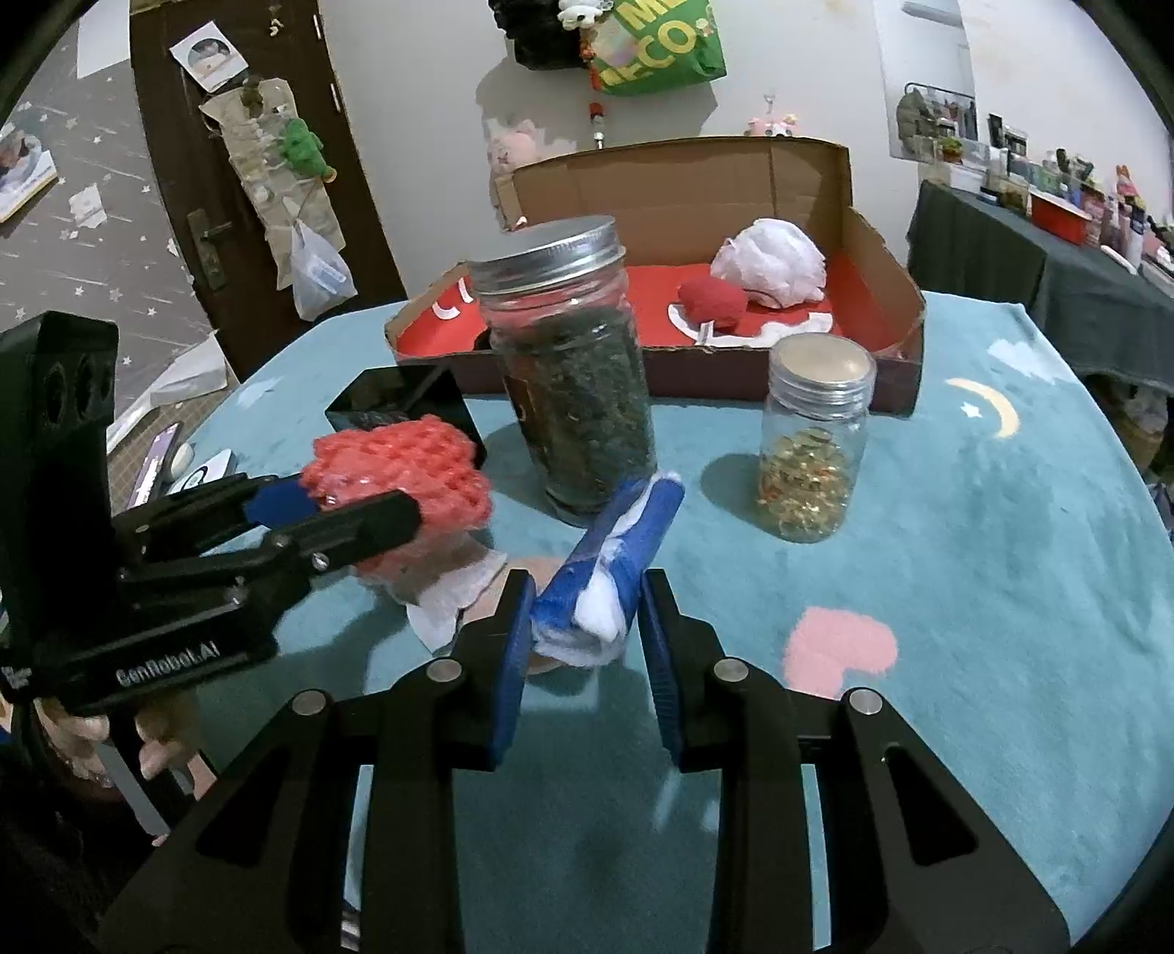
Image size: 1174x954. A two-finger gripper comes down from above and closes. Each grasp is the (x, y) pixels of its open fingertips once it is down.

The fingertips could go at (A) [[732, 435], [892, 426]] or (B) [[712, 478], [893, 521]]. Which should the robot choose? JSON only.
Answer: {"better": "A", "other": "misses"}

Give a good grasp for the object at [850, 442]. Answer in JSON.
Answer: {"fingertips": [[738, 412], [892, 440]]}

